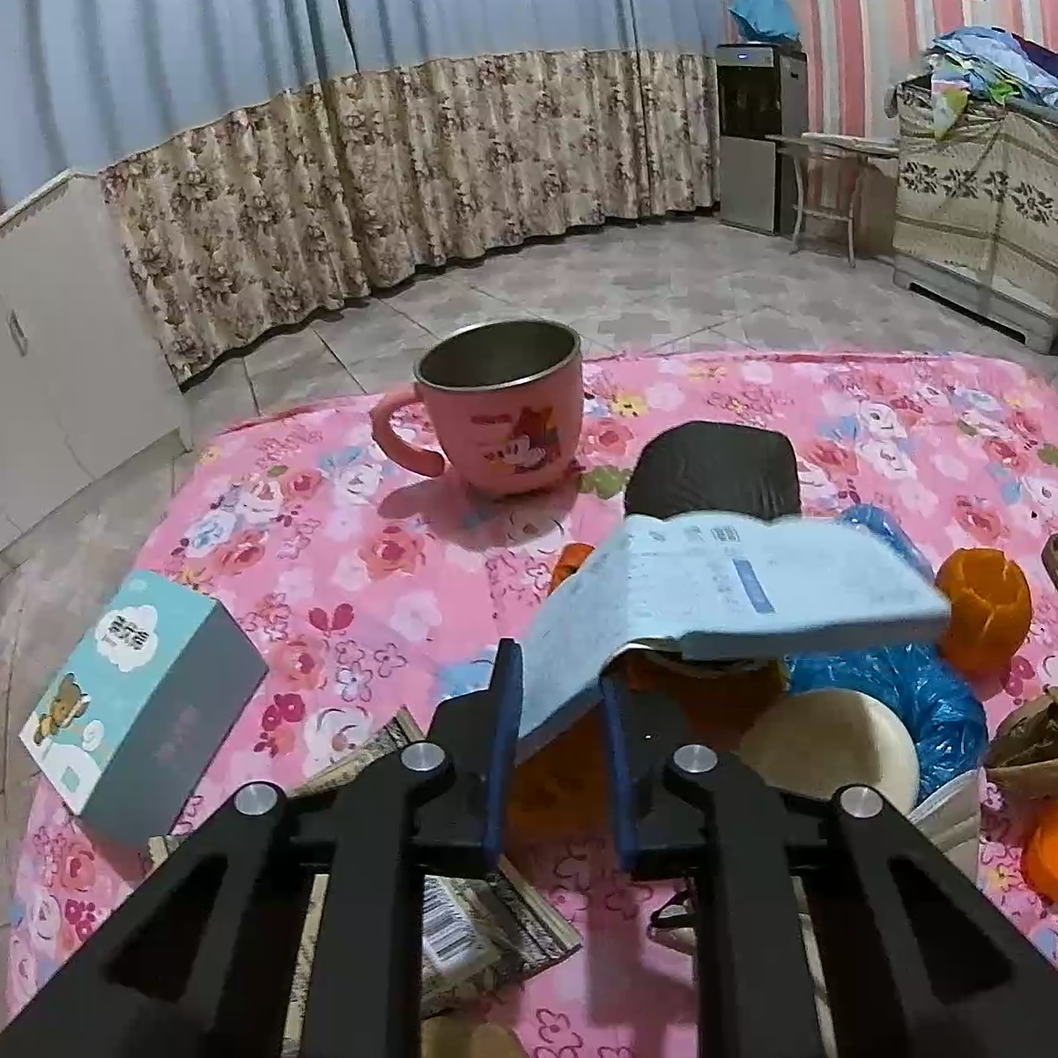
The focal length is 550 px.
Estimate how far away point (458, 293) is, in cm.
190.4
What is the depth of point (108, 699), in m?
0.15
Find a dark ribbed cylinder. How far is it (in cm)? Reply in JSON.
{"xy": [714, 471], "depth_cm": 17.3}
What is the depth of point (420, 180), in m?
1.82
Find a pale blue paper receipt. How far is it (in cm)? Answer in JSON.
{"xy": [725, 587], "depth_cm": 11.0}
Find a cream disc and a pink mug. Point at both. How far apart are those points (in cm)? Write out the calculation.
Cream disc: pixel (831, 746), depth ~ 12.9 cm
Pink mug: pixel (504, 419), depth ~ 23.0 cm
Offset in the image plane ~ 14.5 cm
Depth offset = 23.0 - 12.9 = 10.1 cm
Total distance = sqrt(offset in the image plane**2 + depth offset**2) = sqrt(14.5**2 + 10.1**2) = 17.7 cm
